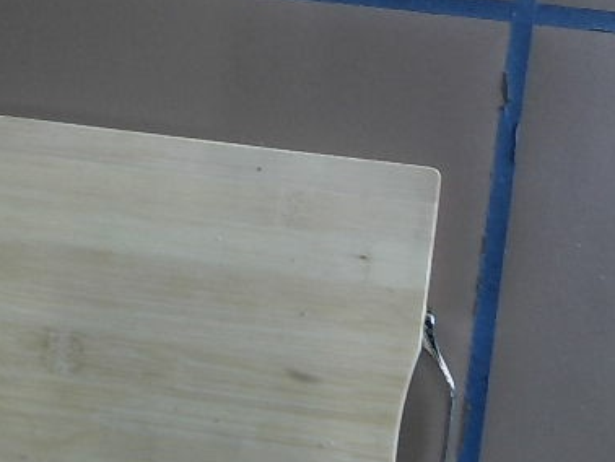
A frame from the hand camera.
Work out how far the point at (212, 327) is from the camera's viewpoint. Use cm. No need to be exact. around 35 cm
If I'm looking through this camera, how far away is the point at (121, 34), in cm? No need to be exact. around 36 cm
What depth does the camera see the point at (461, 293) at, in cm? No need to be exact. around 35 cm
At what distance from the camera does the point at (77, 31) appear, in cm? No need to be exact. around 36 cm
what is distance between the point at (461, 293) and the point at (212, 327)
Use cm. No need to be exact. around 12 cm
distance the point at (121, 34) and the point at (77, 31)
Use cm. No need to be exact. around 2 cm
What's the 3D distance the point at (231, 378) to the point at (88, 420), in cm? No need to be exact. around 7 cm
